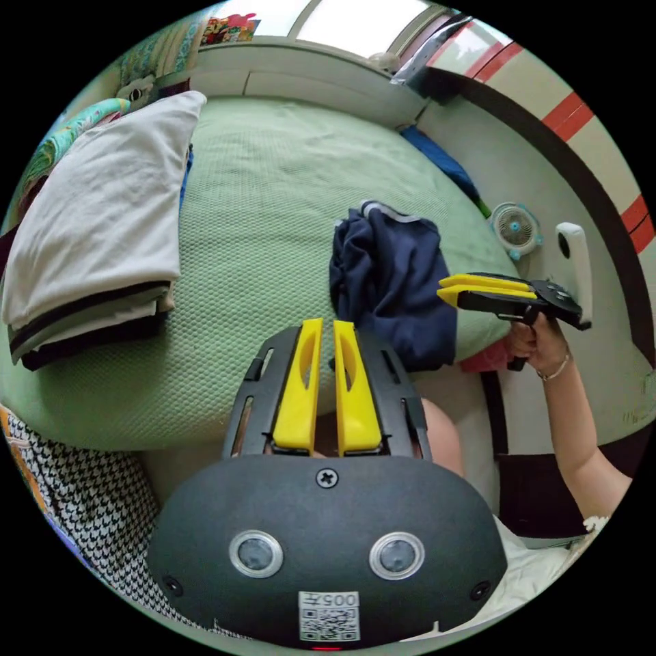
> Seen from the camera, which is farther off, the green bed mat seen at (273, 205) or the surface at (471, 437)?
The surface at (471, 437).
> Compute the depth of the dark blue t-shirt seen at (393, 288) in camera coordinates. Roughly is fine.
31 centimetres.
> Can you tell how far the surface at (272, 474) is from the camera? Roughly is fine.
5 centimetres.
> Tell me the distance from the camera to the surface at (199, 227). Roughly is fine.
23 centimetres.
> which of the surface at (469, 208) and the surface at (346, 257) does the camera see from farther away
The surface at (469, 208).
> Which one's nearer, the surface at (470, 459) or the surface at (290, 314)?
The surface at (290, 314).
